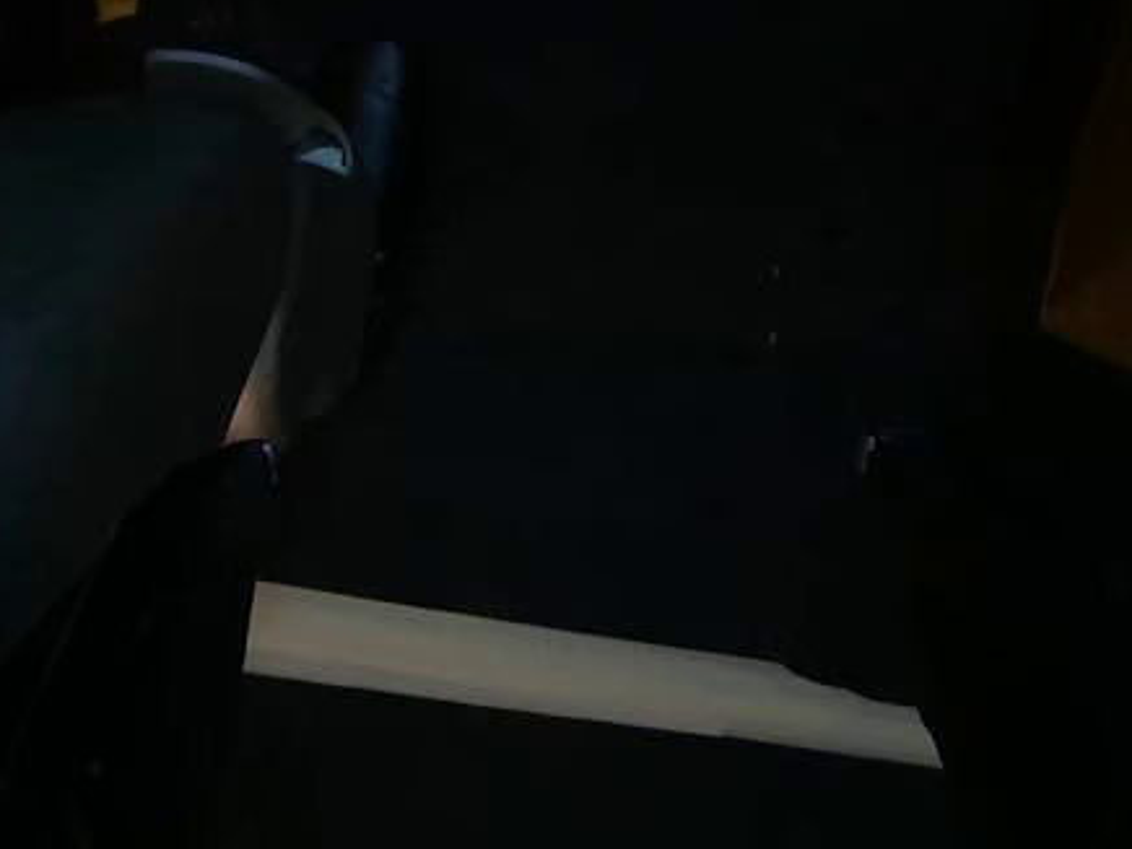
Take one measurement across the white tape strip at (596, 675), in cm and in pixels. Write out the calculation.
Physical span ≈ 5.6 cm
Opposite edges: (591, 717), (602, 637)
Span in the image = √((602 − 591)² + (717 − 637)²) = 81 px
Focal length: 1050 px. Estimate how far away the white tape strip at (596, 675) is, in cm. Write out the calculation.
Distance = focal length × physical span / span in the image = 1050 × 5.6 / 81 = 72.6 cm
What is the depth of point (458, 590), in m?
0.681
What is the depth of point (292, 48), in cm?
59.8
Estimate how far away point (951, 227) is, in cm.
64.0
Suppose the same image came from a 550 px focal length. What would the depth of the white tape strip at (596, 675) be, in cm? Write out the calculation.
Distance = focal length × physical span / span in the image = 550 × 5.6 / 81 = 38.0 cm
